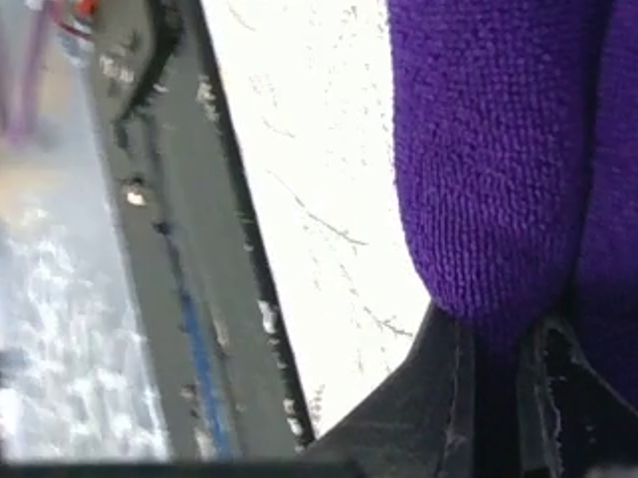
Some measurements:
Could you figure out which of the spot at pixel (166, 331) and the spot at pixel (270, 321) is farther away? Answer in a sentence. Between the spot at pixel (270, 321) and the spot at pixel (166, 331), the one that lies farther from the camera is the spot at pixel (166, 331).
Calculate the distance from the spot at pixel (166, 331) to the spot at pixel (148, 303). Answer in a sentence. The direct distance between the spot at pixel (166, 331) and the spot at pixel (148, 303) works out to 2.0 cm.
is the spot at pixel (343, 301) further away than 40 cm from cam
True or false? False.
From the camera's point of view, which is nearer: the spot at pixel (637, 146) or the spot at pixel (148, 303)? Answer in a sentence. Of the two, the spot at pixel (637, 146) and the spot at pixel (148, 303), the one nearest the camera is the spot at pixel (637, 146).
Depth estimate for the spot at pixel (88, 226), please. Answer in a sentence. The distance between the lens and the spot at pixel (88, 226) is 44.5 cm.
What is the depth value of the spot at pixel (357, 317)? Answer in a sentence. The spot at pixel (357, 317) is at a depth of 22.6 cm.
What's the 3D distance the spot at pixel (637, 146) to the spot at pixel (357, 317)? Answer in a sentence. The spot at pixel (637, 146) and the spot at pixel (357, 317) sit about 11.4 cm from each other.
